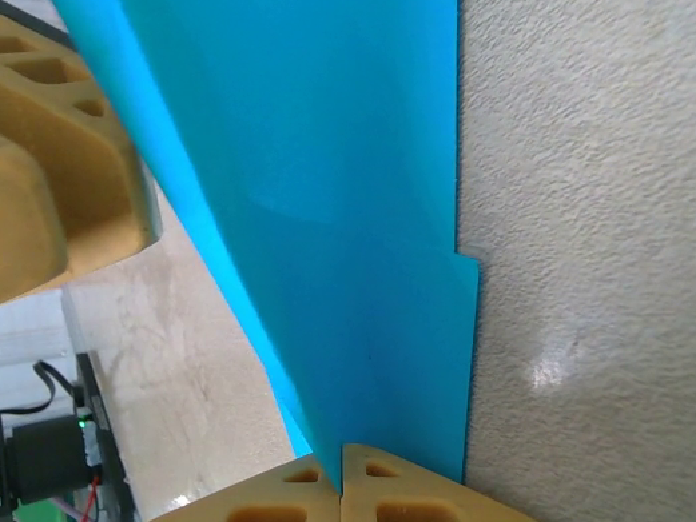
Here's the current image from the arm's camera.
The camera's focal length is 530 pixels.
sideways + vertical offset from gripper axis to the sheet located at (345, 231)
Left 0.0 centimeters, then up 4.4 centimeters.
